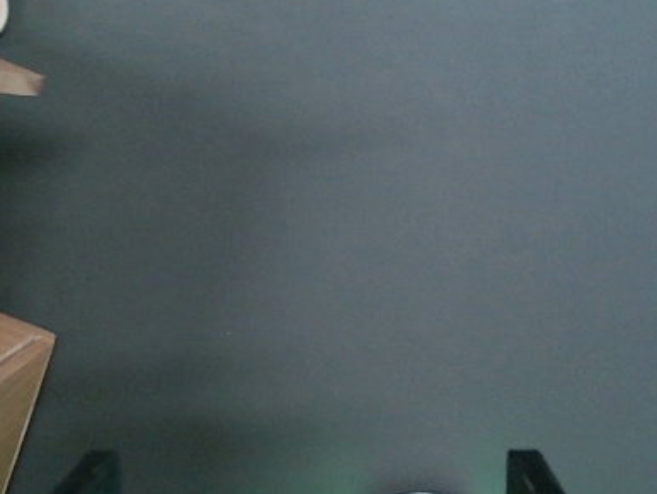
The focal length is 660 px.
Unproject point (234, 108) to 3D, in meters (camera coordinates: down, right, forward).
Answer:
(-0.133, -0.090, 0.630)

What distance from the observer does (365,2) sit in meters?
0.607

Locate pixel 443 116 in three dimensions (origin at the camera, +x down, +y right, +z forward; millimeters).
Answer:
(-126, 111, 630)

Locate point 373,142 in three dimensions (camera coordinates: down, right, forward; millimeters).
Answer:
(-102, 44, 636)

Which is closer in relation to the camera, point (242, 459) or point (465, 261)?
point (465, 261)

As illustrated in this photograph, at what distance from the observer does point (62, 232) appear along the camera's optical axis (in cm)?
66.0

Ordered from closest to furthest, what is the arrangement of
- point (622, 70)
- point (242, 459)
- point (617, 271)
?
point (622, 70) → point (617, 271) → point (242, 459)

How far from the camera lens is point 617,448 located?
0.707 metres

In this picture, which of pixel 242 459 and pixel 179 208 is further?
pixel 242 459

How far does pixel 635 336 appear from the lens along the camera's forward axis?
0.678 meters

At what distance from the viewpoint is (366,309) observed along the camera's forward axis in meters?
0.674

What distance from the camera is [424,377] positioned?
691 millimetres

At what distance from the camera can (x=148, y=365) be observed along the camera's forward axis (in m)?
0.691

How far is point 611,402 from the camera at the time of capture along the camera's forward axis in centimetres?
69.6

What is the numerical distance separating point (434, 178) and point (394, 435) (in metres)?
0.280

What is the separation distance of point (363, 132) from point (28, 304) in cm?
38.3

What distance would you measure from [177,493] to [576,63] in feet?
1.999

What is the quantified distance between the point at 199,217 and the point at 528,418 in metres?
0.406

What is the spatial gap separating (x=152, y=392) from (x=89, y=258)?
0.156 m

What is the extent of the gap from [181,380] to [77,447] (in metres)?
0.139

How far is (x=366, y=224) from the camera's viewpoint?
654mm

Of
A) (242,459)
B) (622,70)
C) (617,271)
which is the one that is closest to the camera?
(622,70)

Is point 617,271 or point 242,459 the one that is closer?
point 617,271
